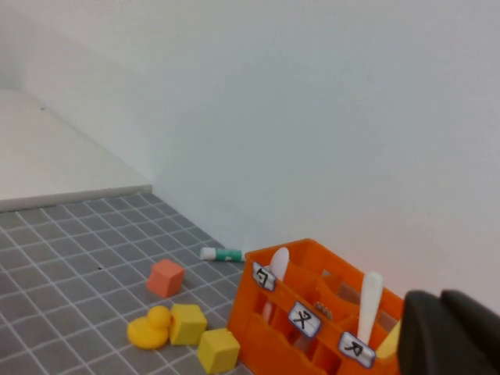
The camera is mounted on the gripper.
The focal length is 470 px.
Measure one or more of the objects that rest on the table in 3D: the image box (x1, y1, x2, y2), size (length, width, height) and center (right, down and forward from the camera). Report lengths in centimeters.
1. yellow rubber duck: [127, 306, 171, 350], [4.6, 2.8, 4.2], [-12.0, 17.0, 55.9] cm
2. yellow cube: [170, 304, 207, 345], [4.1, 2.6, 4.3], [-7.9, 17.3, 57.8] cm

